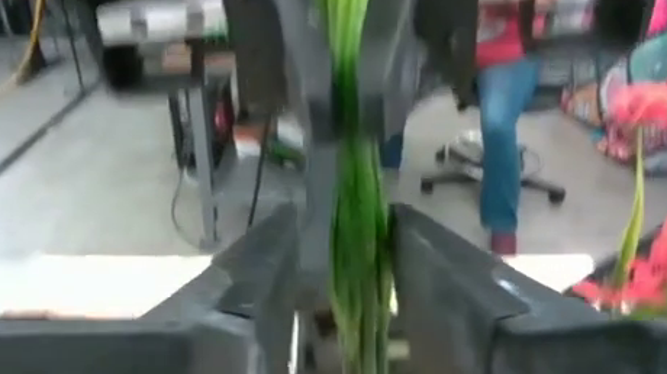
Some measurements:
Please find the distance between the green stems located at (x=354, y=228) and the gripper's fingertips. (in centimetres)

0.7

